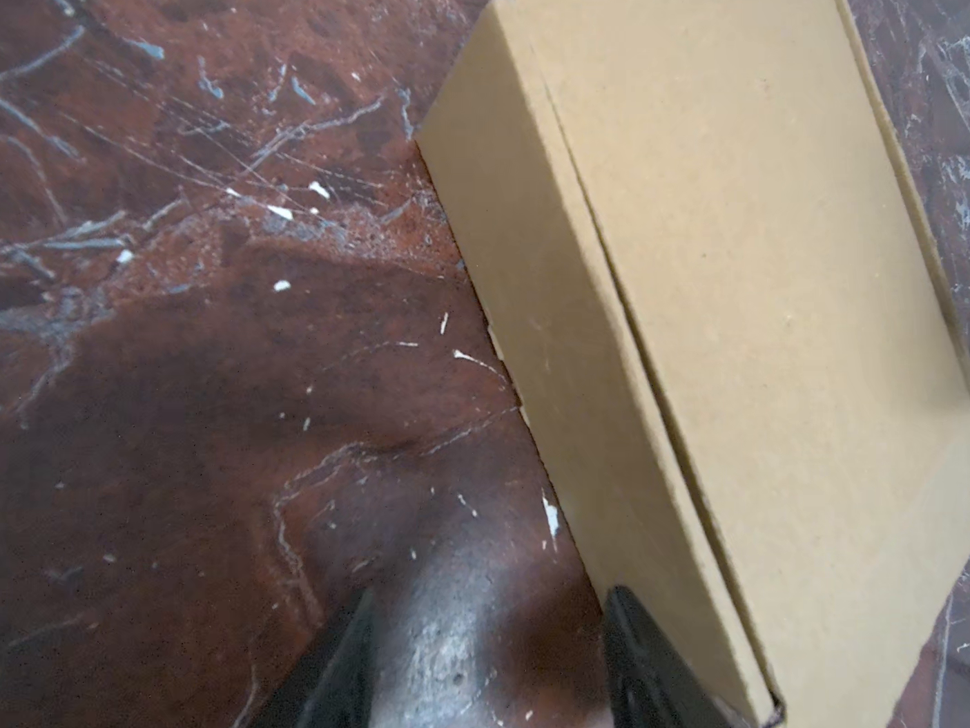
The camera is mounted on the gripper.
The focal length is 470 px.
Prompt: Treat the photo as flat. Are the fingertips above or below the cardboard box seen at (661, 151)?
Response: The fingertips appear below the cardboard box seen at (661, 151) in the photo.

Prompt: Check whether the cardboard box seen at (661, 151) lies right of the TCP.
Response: yes

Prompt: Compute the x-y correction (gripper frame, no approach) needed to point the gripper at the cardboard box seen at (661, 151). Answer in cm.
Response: You'd move 3.9 centimeters right and 7.7 centimeters up.

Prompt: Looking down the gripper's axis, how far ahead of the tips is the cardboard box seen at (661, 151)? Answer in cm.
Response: Still 5.2 centimeters.

